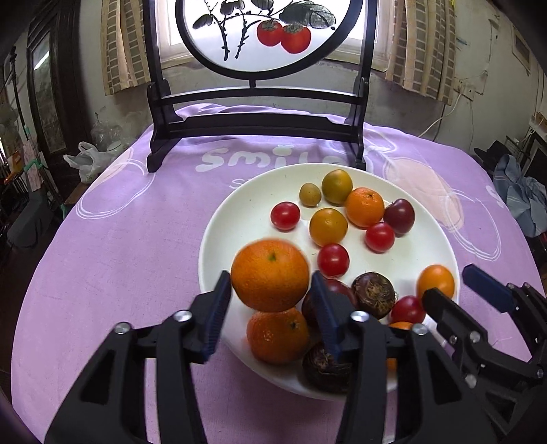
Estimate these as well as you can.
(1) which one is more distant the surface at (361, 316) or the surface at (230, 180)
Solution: The surface at (230, 180).
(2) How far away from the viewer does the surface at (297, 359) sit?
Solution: 11.8cm.
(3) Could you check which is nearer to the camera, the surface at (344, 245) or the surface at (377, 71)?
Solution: The surface at (344, 245).
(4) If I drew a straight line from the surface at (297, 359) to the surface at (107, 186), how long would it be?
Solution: 36.2cm.
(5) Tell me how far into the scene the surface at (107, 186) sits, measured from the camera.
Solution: 27.0cm.
